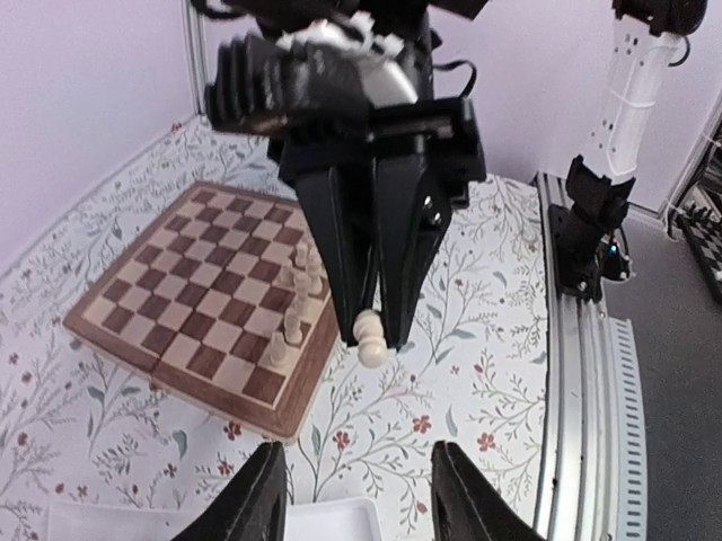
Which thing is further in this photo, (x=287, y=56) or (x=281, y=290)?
(x=281, y=290)

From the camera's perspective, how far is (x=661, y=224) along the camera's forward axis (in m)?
0.59

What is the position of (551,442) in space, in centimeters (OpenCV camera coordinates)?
(18.5, 17.0, 31.1)

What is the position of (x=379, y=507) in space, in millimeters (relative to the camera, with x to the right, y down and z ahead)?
(17, 197, 269)

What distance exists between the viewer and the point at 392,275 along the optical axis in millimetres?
158

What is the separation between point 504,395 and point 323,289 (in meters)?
0.21

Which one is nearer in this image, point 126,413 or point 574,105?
point 126,413

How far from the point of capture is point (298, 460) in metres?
0.29

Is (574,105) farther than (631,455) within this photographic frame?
Yes

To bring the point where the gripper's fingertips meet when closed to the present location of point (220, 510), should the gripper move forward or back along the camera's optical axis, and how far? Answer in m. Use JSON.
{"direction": "back", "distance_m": 0.033}

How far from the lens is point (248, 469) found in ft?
0.25

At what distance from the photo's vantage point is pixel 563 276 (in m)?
0.46

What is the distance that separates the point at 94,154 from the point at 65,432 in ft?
1.58

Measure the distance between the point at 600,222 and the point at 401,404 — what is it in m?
0.34

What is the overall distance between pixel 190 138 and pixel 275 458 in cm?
72.1

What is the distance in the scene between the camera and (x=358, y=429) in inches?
12.50

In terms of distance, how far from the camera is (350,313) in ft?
0.55

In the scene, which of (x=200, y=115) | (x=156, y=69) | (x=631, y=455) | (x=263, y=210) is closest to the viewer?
(x=631, y=455)

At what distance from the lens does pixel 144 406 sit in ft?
1.01

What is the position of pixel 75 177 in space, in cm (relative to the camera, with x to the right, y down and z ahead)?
(-47.9, -14.8, 52.0)

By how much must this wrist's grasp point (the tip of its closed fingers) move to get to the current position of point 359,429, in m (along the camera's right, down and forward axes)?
(0.001, 0.093, 0.224)

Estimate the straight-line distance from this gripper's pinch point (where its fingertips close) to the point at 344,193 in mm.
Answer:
113

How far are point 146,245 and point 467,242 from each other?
0.41 meters

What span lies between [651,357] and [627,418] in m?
0.11

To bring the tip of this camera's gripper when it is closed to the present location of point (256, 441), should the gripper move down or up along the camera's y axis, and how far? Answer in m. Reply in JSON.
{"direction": "down", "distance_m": 0.101}

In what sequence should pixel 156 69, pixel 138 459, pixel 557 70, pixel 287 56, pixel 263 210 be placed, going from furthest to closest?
pixel 156 69 > pixel 557 70 > pixel 263 210 > pixel 138 459 > pixel 287 56

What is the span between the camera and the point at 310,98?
0.307 feet
